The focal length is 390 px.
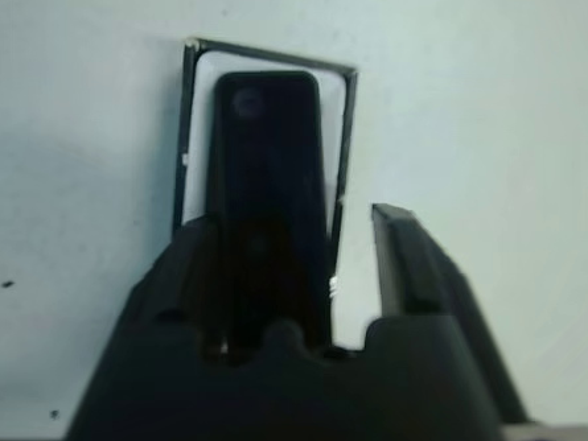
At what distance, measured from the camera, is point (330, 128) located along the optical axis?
11.7 centimetres

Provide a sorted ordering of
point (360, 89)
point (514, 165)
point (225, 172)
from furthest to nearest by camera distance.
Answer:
point (514, 165), point (360, 89), point (225, 172)

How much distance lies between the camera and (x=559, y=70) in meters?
0.162

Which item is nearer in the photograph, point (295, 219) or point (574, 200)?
point (295, 219)

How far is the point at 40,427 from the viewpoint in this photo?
4.81 inches

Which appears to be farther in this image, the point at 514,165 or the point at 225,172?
the point at 514,165

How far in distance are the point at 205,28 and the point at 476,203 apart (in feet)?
0.390

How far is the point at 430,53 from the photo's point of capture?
146 millimetres

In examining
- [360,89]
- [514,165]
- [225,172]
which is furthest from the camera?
[514,165]

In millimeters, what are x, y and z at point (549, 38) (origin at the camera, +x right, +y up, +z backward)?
(103, 73, -159)

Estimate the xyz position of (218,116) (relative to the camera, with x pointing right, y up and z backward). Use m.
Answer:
(-0.020, 0.028, -0.106)

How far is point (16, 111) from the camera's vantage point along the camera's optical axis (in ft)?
0.372

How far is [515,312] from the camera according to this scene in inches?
6.63

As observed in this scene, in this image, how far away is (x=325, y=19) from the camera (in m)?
0.134

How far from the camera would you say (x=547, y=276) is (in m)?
0.171

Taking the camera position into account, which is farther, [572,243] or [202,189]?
[572,243]

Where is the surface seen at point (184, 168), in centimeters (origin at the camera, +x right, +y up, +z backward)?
(-3.0, 1.4, -10.7)

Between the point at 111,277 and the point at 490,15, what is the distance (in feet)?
0.546

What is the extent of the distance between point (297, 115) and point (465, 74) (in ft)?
0.267

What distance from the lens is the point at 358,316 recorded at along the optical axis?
0.148 meters

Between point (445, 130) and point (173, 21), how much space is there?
103 mm

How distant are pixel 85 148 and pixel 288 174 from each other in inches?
2.50
